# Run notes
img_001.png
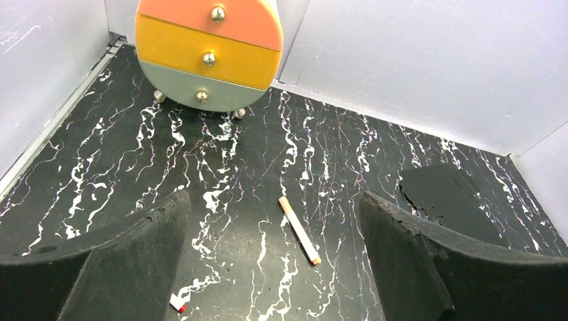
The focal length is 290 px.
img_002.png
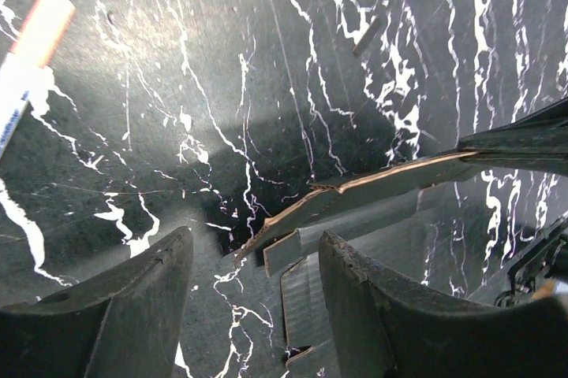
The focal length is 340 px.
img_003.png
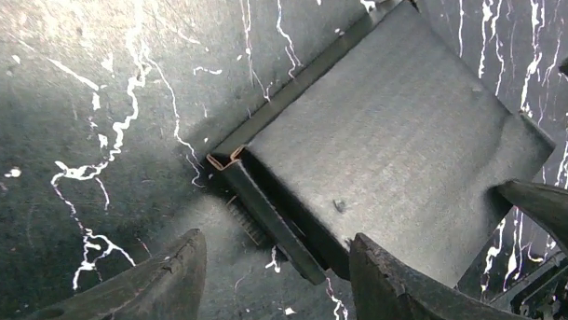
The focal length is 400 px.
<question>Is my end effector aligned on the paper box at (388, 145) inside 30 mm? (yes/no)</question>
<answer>No.</answer>
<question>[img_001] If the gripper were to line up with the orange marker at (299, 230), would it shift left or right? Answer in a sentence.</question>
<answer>That's right.</answer>
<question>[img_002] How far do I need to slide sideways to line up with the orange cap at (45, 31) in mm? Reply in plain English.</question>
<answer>Roughly 86 mm to the left for the orange cap at (45, 31).</answer>
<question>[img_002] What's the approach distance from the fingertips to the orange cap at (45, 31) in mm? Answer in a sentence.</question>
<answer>I'd say 57 mm.</answer>
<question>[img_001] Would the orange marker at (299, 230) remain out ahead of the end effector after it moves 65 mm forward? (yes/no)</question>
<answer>Yes.</answer>
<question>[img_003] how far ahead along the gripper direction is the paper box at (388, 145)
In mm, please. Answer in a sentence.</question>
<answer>The paper box at (388, 145) is 50 mm ahead.</answer>
